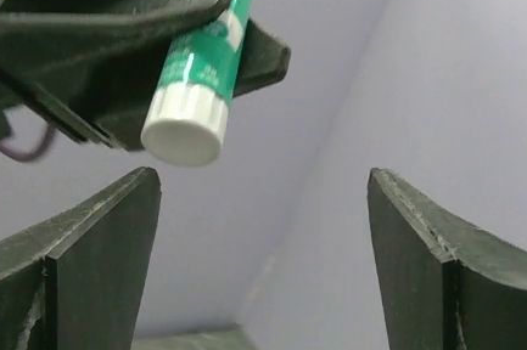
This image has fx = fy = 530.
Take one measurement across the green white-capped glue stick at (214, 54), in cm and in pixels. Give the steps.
Real size ≈ 1.8 cm
Edges: (173, 42), (238, 62)
Size in the image = √((238 - 173)² + (62 - 42)²) = 68 px
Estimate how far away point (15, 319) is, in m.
0.07
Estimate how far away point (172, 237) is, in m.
0.87
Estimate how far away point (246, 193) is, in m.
0.93
